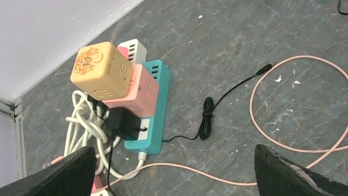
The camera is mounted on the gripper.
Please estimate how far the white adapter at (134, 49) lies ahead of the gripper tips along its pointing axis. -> 34.4 cm
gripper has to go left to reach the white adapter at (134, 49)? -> yes
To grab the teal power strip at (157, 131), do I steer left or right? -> left
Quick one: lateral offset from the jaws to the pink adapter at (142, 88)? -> left: 4.7 cm
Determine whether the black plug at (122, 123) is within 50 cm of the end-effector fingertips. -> yes
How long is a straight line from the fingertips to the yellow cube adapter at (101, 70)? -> 22.4 cm
